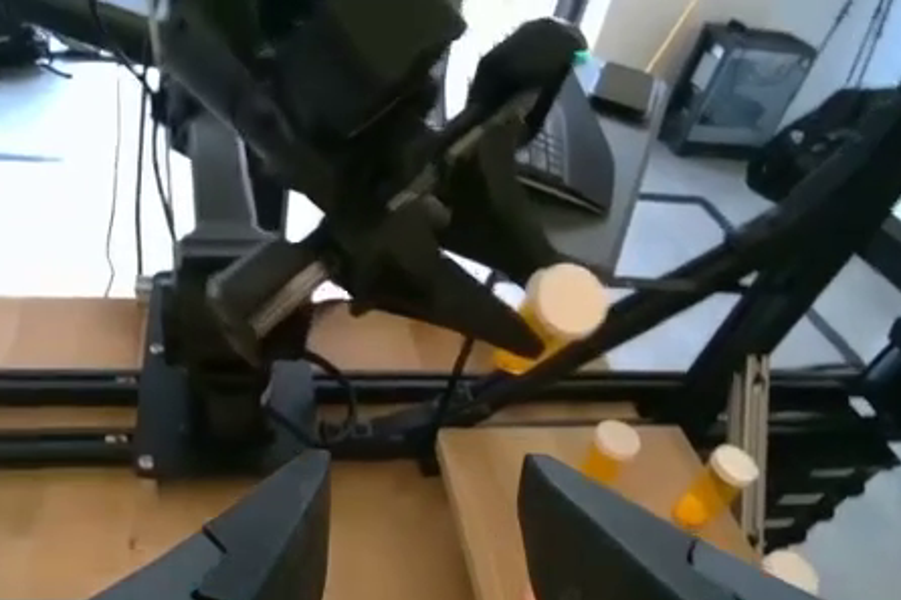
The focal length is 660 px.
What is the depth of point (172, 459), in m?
0.42
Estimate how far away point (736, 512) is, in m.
0.47
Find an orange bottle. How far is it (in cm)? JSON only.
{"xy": [558, 310], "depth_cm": 24.1}
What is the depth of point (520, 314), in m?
0.26
